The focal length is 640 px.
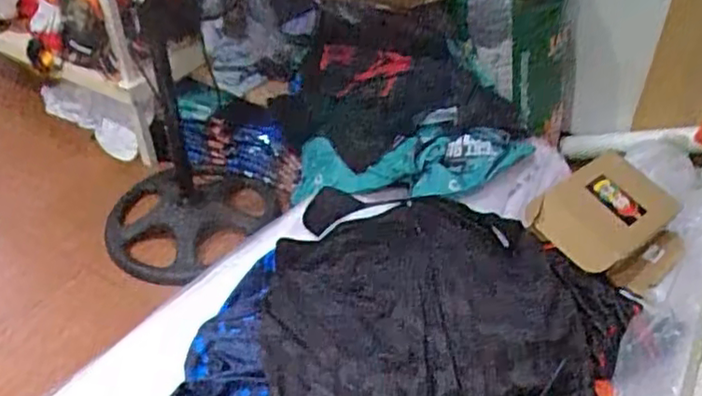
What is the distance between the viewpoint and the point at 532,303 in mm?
1176

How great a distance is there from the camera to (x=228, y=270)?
1.593 metres

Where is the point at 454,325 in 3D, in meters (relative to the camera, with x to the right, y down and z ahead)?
(0.183, 0.227, 1.143)

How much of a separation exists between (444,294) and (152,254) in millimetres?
914

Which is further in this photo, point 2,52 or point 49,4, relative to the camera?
point 2,52

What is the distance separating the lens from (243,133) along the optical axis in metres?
1.916

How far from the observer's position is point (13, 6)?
196.1 centimetres

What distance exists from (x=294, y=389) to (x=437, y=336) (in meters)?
0.267

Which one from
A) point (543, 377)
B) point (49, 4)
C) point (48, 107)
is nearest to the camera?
point (543, 377)

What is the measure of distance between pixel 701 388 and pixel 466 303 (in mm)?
800

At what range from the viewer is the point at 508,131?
161.1 cm

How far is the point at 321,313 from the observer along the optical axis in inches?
47.67

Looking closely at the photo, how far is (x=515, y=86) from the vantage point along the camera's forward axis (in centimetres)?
163.1

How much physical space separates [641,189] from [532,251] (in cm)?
27.1

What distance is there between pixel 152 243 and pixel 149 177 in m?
0.276

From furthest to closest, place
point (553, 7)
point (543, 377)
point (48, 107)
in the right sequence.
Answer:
1. point (48, 107)
2. point (553, 7)
3. point (543, 377)

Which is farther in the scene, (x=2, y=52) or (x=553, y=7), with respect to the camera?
(x=2, y=52)

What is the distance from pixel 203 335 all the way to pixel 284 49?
104.6cm

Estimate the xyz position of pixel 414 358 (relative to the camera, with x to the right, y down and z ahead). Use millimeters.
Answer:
(109, 277, 1111)

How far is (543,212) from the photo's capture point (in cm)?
133.4

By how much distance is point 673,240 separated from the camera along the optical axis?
4.409ft

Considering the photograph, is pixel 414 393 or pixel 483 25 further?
pixel 483 25

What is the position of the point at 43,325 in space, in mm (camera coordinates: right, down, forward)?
(-807, 334, 1687)
